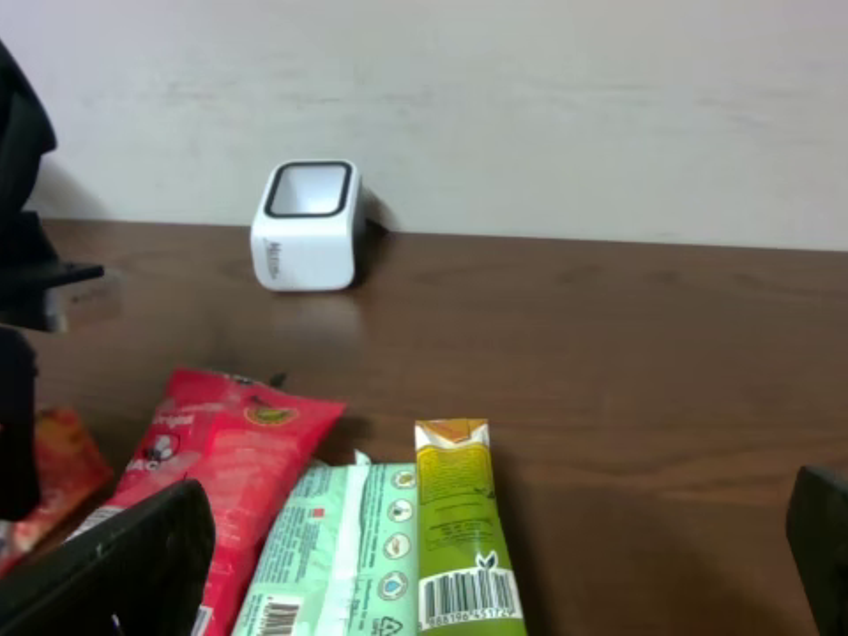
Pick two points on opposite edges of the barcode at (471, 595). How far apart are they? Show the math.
Physical size ≈ 3.4 cm
Endpoints: (419, 602), (516, 590)
Apparent size = √((516 − 419)² + (602 − 590)²) = 98 px
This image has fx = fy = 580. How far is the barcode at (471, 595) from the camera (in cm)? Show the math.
Distance from the camera = focal length × physical size ÷ apparent size = 580 × 3.4 ÷ 98 = 20.1 cm
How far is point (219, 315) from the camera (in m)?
0.481
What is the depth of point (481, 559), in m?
0.210
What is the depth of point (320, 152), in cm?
60.3
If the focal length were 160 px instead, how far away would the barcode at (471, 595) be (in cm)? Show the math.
Distance from the camera = focal length × physical size ÷ apparent size = 160 × 3.4 ÷ 98 = 5.6 cm
